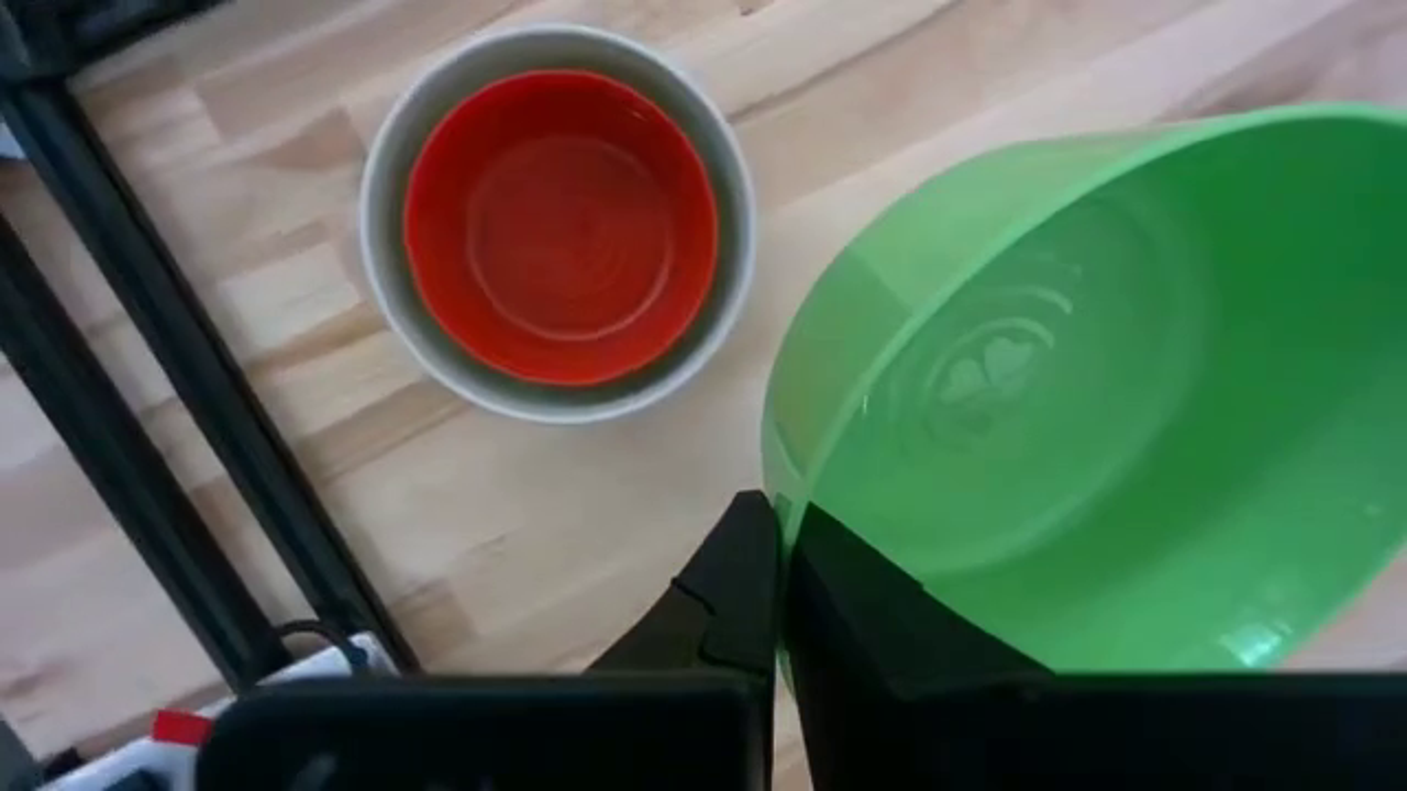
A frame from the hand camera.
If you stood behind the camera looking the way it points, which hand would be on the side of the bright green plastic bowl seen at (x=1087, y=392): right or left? right
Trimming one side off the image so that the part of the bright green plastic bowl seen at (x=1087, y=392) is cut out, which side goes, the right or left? right
